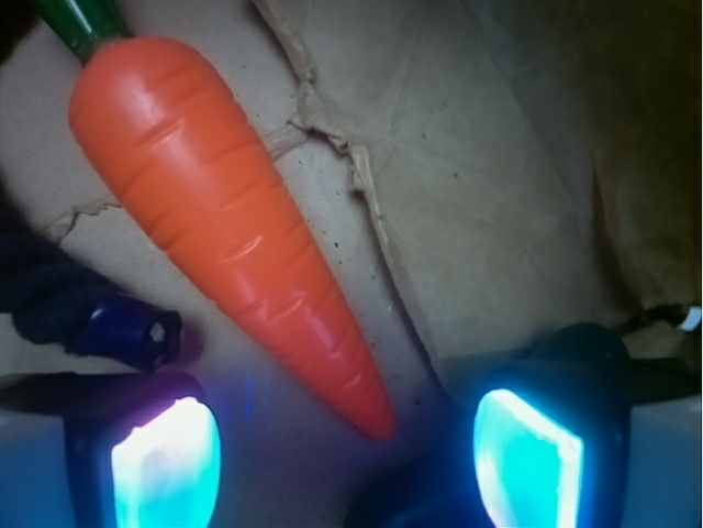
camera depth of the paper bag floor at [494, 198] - 11 cm.
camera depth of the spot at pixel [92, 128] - 7 cm.
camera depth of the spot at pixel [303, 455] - 9 cm.
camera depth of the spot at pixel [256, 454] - 9 cm.
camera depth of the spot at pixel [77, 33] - 7 cm.
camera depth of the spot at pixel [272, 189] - 8 cm.
